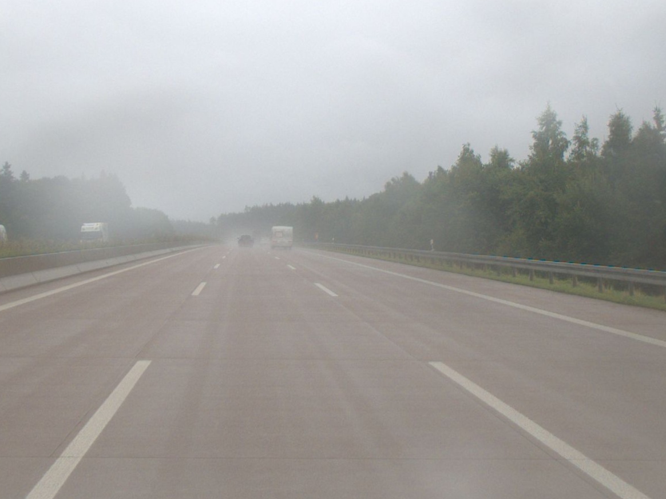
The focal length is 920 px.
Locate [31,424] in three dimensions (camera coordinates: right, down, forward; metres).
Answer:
(-2.41, 1.34, 7.29)

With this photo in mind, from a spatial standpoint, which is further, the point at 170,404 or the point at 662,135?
the point at 662,135

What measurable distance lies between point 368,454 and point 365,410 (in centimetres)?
155

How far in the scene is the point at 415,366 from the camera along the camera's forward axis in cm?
1094

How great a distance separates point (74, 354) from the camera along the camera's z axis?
11.3m

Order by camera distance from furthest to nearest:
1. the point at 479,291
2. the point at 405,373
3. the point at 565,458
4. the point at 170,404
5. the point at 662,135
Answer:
the point at 662,135 → the point at 479,291 → the point at 405,373 → the point at 170,404 → the point at 565,458

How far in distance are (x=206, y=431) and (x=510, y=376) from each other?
4226 millimetres

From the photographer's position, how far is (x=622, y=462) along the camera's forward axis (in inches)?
257

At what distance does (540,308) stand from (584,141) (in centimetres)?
6143

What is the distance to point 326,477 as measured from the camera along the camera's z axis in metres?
5.94

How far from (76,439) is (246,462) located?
137cm

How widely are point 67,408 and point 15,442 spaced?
4.53ft

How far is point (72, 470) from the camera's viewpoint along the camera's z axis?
19.4 feet

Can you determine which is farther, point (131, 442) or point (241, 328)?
point (241, 328)

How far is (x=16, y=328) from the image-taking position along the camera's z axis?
14.5m

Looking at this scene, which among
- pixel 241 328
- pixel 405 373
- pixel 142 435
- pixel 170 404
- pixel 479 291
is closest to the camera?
pixel 142 435

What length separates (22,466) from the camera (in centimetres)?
600

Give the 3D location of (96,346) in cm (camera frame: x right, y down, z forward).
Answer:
(-315, 123, 1220)

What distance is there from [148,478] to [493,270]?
1281 inches

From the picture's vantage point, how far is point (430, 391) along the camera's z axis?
915 centimetres

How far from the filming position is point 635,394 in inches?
367

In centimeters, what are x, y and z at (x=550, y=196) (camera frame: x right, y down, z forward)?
(1712, -403, 7404)

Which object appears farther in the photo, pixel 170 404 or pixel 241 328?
pixel 241 328
